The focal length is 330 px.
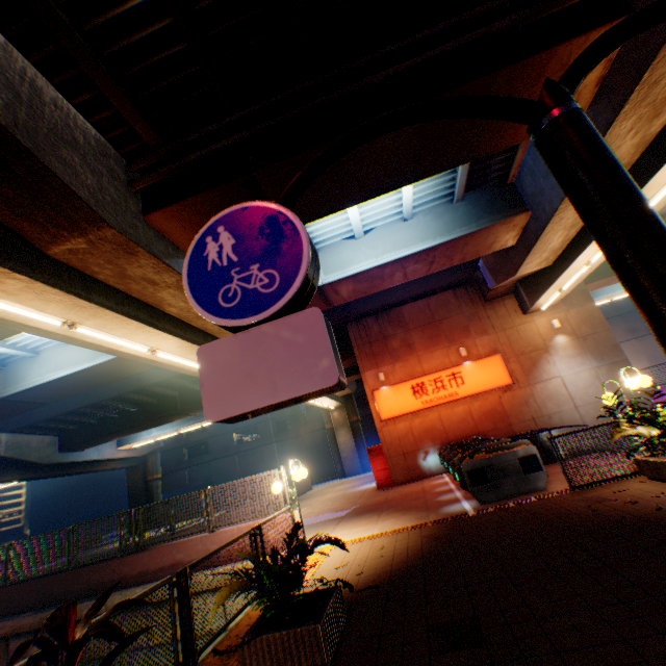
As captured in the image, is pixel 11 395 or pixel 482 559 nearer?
pixel 482 559

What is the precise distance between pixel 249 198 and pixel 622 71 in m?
7.50

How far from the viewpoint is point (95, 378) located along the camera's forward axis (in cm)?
1421

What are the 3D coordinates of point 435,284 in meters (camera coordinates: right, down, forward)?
(5.79, -2.73, 18.80)

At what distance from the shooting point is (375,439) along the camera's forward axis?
40.8 meters

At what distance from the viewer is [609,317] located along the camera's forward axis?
127ft

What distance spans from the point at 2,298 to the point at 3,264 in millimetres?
1022

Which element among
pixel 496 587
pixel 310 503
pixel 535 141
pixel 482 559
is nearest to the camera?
pixel 535 141

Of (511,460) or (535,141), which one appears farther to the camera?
(511,460)

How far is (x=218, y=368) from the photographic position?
1.23 meters

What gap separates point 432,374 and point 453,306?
3.95 meters

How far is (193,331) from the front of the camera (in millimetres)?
10094

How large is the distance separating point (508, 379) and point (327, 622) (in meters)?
15.2

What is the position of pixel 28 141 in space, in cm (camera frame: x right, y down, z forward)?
(-438, -276, 479)

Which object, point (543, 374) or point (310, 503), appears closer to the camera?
point (543, 374)

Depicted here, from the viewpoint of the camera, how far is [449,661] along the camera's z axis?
328 centimetres

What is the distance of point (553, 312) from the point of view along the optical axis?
1691 cm

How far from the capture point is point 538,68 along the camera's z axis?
613 centimetres

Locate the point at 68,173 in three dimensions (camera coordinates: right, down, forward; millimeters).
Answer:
(-4238, -2556, 5328)

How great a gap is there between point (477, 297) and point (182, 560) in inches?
671

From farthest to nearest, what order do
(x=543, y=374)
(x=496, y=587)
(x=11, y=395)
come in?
(x=543, y=374) > (x=11, y=395) > (x=496, y=587)

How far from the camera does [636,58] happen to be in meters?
5.84

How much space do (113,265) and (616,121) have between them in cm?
1065
